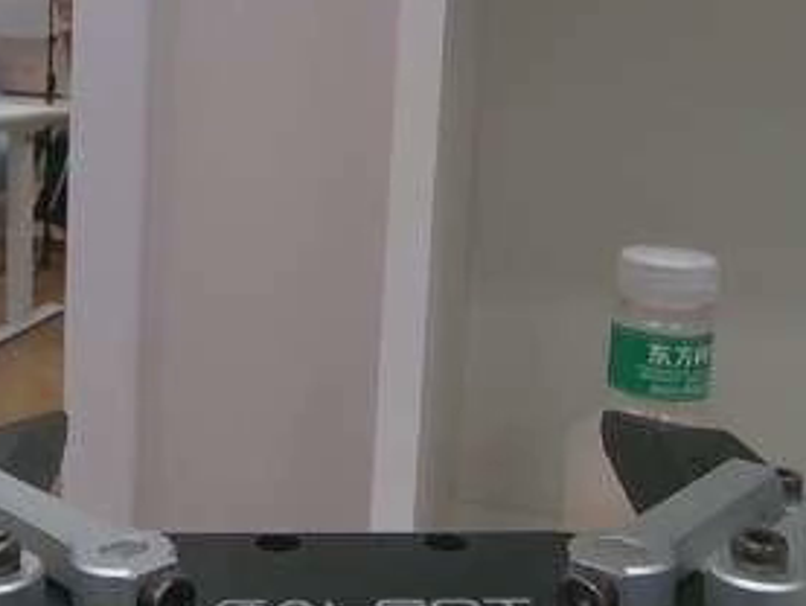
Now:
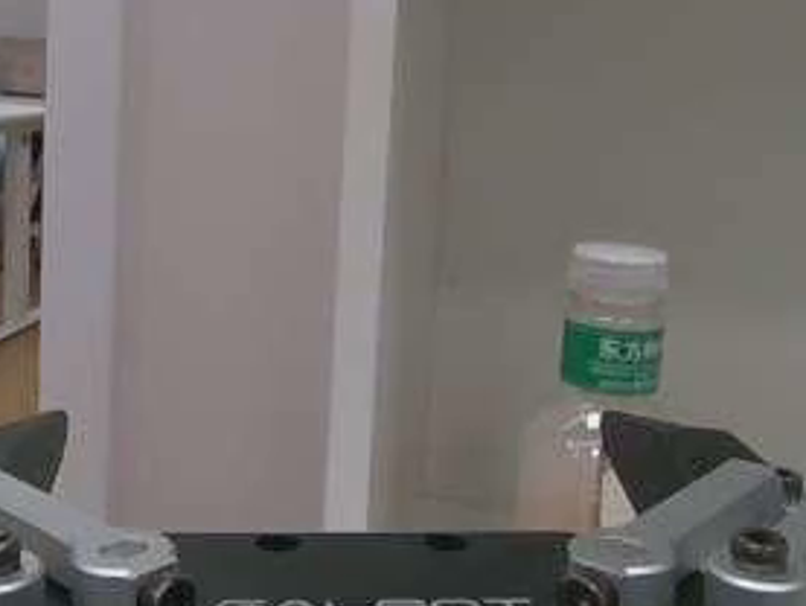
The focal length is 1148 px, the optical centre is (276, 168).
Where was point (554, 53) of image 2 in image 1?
[586, 54]
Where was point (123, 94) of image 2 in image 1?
[149, 96]
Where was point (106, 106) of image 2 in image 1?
[132, 108]
